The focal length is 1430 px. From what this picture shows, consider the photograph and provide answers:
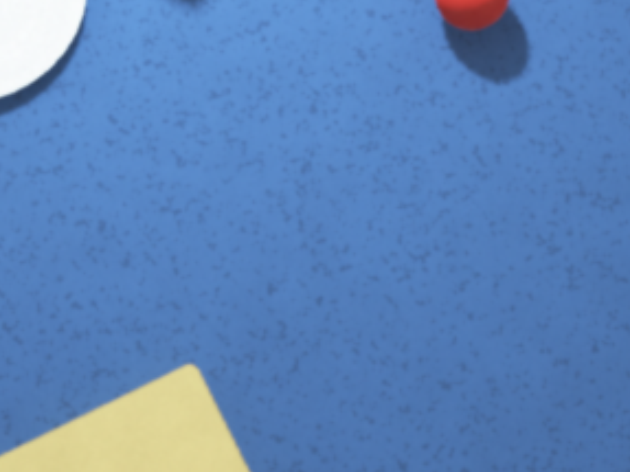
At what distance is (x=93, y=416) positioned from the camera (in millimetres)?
1337

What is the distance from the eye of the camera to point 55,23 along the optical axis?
4.704 ft

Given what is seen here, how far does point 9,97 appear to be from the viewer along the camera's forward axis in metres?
1.423

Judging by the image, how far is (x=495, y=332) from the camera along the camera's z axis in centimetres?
140.4

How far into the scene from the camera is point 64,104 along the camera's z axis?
4.678ft
